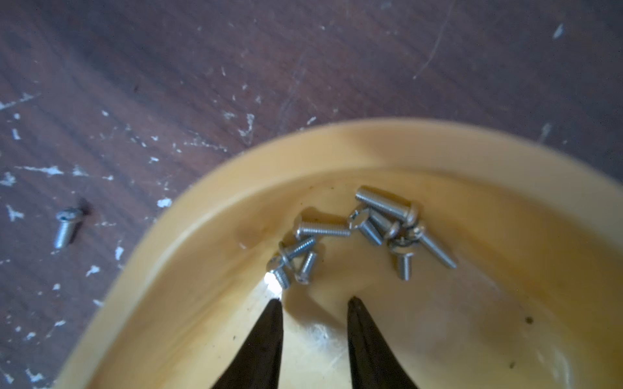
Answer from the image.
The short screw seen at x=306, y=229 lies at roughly 92 millimeters from the camera.
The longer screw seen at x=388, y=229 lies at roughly 88 millimeters from the camera.
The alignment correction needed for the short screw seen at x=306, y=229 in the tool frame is 3 millimeters left and 34 millimeters up.
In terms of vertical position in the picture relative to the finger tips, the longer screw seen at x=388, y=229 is further up.
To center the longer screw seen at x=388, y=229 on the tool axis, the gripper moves 31 millimeters right and 36 millimeters up.
